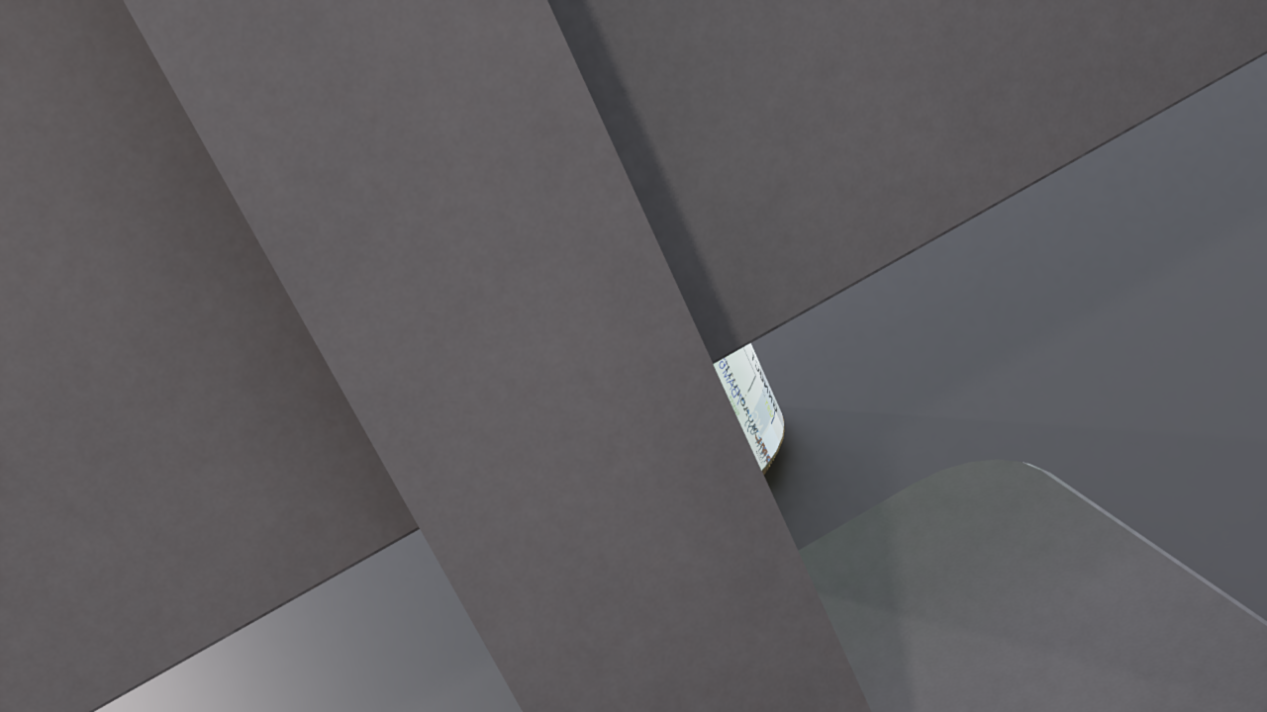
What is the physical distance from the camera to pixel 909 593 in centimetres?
41.8

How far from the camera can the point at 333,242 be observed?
10.79 inches

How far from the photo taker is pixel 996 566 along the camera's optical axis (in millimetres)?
413

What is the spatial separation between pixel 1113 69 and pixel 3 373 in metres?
0.204

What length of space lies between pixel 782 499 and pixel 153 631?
221mm

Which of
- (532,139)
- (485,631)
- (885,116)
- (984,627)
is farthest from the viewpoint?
(984,627)

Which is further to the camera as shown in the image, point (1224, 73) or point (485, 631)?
point (1224, 73)

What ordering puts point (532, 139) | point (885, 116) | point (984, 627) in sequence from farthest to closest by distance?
point (984, 627), point (885, 116), point (532, 139)

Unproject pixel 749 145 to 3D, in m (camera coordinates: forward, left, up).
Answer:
(0.320, -0.020, 0.037)

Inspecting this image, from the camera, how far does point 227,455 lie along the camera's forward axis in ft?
1.006

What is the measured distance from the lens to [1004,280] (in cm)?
55.1

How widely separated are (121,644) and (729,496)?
107mm

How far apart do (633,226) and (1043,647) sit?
15.1cm

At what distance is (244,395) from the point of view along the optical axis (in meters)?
0.304

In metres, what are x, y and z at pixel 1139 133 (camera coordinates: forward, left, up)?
(0.601, -0.167, 0.074)

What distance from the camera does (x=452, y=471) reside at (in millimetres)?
292

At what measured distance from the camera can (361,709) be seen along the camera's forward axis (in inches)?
19.32

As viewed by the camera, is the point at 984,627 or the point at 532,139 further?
the point at 984,627

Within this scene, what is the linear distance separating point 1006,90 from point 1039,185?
273mm

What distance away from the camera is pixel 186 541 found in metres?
0.309

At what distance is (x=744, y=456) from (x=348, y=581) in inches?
10.85

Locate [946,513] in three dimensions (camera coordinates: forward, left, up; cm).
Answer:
(43.9, -7.6, -3.8)
